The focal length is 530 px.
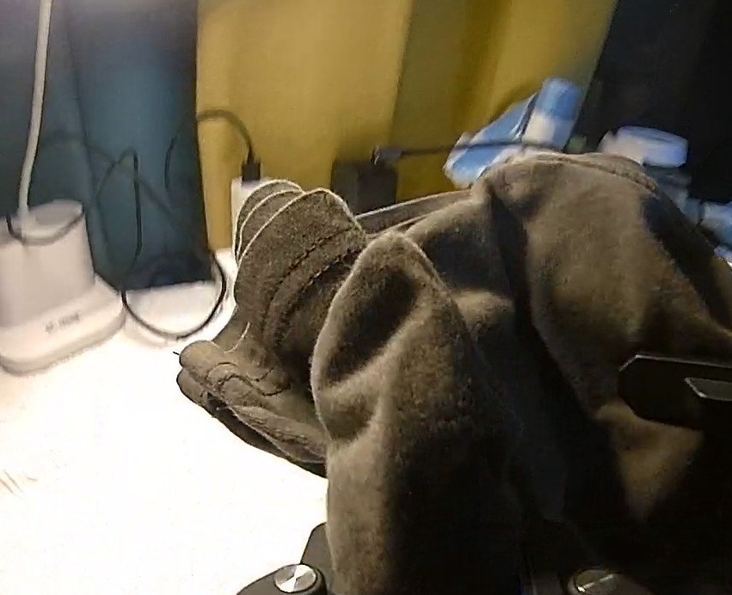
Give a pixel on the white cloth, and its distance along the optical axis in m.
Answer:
[48,509], 0.212 m

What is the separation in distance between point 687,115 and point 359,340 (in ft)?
3.22

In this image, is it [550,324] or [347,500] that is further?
[550,324]

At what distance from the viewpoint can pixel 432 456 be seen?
8.0cm

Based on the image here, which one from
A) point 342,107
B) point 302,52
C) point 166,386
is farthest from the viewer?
point 342,107

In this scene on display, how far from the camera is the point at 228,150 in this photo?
36.9 centimetres

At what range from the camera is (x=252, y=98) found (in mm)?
355

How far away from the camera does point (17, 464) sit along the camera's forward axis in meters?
0.23

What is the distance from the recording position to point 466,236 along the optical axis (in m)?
0.14

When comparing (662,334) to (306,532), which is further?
(306,532)

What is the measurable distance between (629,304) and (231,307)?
303 millimetres

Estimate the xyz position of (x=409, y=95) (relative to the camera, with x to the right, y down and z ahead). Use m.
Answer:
(0.031, -0.165, 0.409)

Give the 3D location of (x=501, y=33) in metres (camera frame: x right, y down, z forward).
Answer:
(0.103, -0.221, 0.388)

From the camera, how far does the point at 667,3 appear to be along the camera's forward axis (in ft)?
2.39

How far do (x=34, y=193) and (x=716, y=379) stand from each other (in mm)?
406

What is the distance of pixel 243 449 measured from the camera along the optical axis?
0.873 ft

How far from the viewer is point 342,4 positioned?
32.6 centimetres

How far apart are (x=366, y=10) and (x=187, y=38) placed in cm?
12.4
